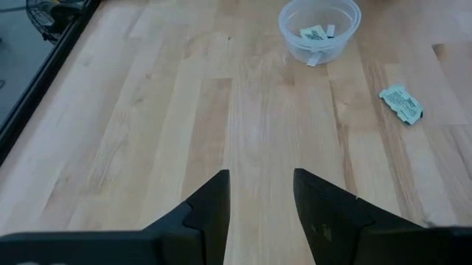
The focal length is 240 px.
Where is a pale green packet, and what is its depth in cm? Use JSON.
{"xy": [400, 101], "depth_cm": 28.9}
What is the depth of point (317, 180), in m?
0.091
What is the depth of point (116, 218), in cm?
28.3
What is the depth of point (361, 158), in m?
0.266
